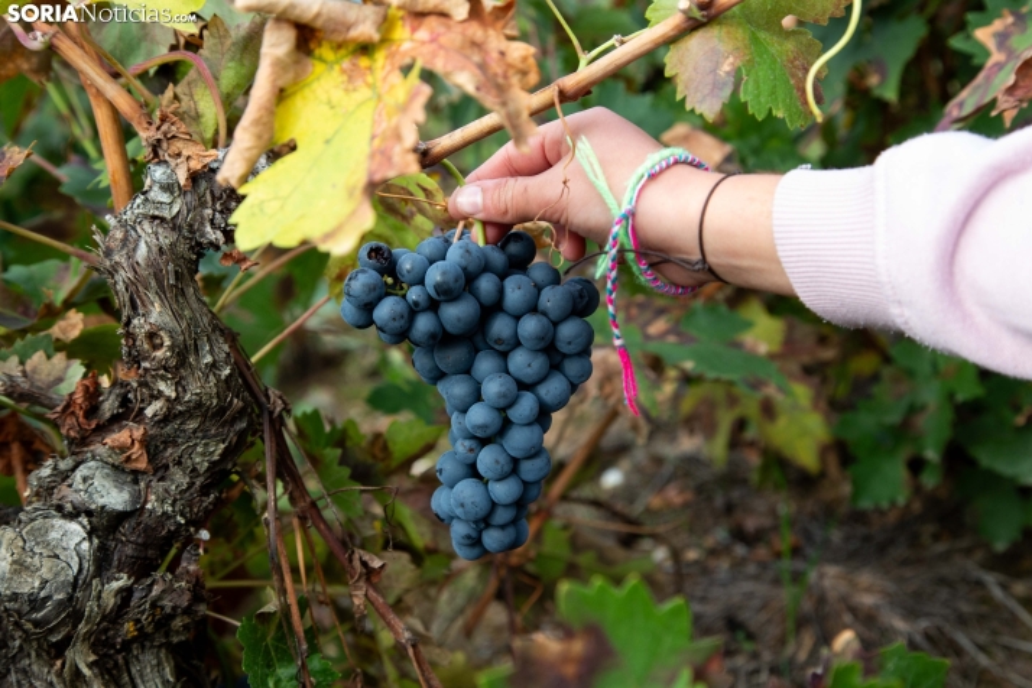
Q: From where this photo was taken, how far away is the bunch of grapes at (483, 366)? I need it in cm. Digits only.
A: 62.1
Q: Estimate the camera's range to the black elastic bracelet at (703, 223). I need it in cm. Digits only.
A: 64.9
Q: Which is farther out, the brown dried leaf at (263, 100) or the thin twig at (106, 125)?
A: thin twig
Q: Pixel (480, 78) further away than pixel (486, 495)? Write 1 for yes and 0 for no.
A: 0
Q: In this picture, how far from the camera is the yellow leaf at (336, 146)? I need it in cm. Digits only.
A: 55.4
Q: In the actual world, the yellow leaf at (336, 146) is how far from the thin twig at (106, 125)? I need it in cm. Digits only.
A: 20.0
